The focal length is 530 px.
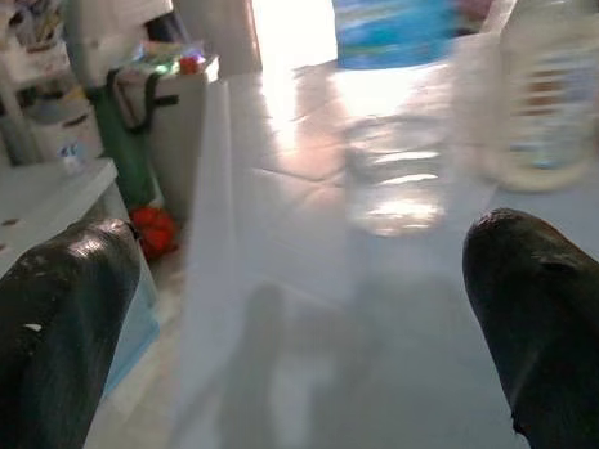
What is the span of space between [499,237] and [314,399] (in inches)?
5.24

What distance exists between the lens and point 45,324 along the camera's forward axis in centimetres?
6.3

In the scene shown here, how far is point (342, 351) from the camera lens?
22.3 cm

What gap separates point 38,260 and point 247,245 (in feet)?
0.78

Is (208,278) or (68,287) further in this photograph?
(208,278)

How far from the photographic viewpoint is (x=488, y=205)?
1.034 feet

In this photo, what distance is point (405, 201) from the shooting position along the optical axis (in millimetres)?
280

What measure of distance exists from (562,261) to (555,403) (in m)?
0.02

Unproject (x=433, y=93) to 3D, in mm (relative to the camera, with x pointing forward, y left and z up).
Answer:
(256, -64, 64)

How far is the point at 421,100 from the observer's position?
0.840 feet

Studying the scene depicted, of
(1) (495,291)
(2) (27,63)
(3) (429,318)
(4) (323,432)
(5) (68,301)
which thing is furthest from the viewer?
(2) (27,63)

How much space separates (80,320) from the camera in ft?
0.24

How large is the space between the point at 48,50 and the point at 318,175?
4.329ft

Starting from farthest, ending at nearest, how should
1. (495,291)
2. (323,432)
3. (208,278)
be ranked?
(208,278) > (323,432) > (495,291)

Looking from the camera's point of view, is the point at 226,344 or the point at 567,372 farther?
the point at 226,344

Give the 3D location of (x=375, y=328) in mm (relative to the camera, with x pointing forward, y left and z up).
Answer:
(233, -33, -46)

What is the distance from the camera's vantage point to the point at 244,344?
234 mm

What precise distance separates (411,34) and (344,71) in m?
0.04

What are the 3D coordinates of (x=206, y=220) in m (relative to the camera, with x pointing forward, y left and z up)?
(0.346, 0.062, 0.003)

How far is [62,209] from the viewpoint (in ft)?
3.40

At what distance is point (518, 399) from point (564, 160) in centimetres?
25.1

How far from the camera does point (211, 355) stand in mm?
230

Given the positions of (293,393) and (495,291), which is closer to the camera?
(495,291)
